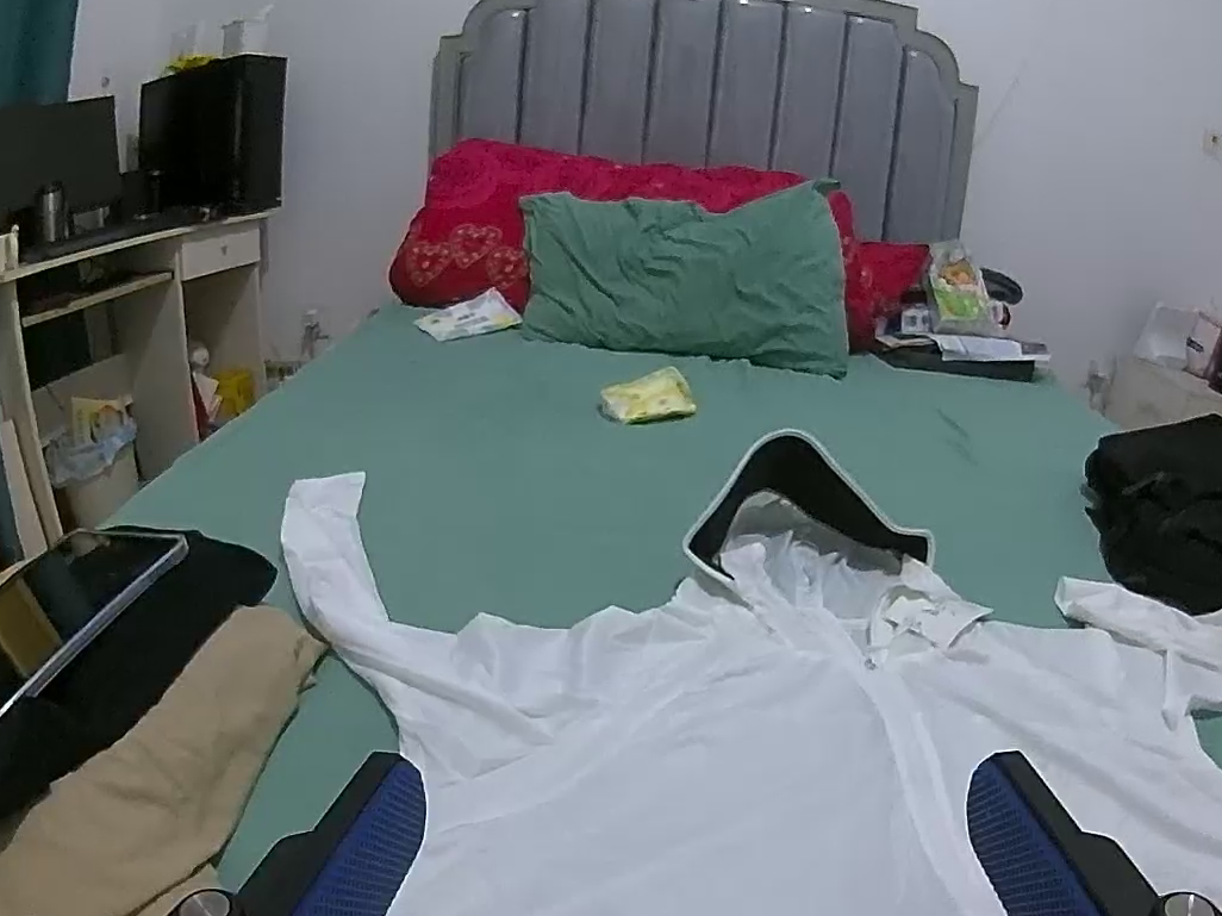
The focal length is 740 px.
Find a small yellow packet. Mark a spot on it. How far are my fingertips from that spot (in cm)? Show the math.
Where the fingertips would meet: pixel (694, 744), depth ≈ 13.1 cm
Small yellow packet: pixel (647, 399), depth ≈ 94.3 cm
Forward = object depth - fingertip depth = 94.3 - 13.1 = 81.2 cm
Right of the fingertips ≈ -6.2 cm
Down from the fingertips ≈ -23.3 cm
Distance = √(forward² + right² + down²) = √(81.2² + (-6.2)² + (-23.3)²) = 84.7 cm
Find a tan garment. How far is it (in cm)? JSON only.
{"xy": [150, 785], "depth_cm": 29.1}
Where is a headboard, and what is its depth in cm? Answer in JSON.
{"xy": [706, 83], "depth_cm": 161.0}
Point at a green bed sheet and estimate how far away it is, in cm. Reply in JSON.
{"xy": [492, 488], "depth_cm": 72.3}
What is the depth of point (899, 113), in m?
1.656
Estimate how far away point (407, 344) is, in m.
1.188
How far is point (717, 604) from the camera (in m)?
0.566
